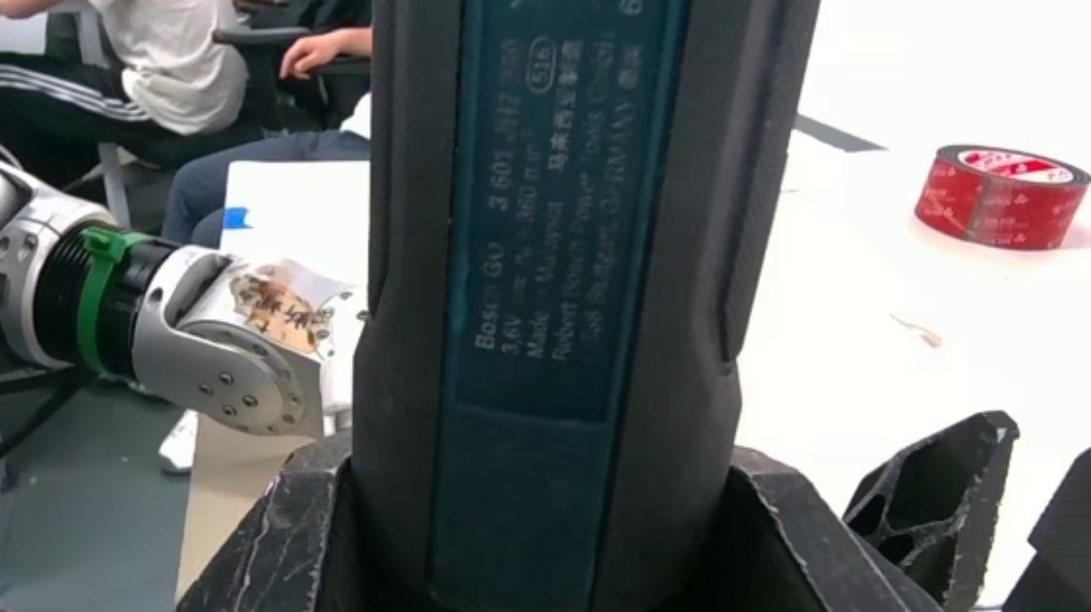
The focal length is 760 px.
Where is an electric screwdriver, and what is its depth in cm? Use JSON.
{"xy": [580, 140], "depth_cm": 5.7}
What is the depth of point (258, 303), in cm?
26.1
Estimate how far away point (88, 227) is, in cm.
26.9
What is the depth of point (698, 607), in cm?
8.0
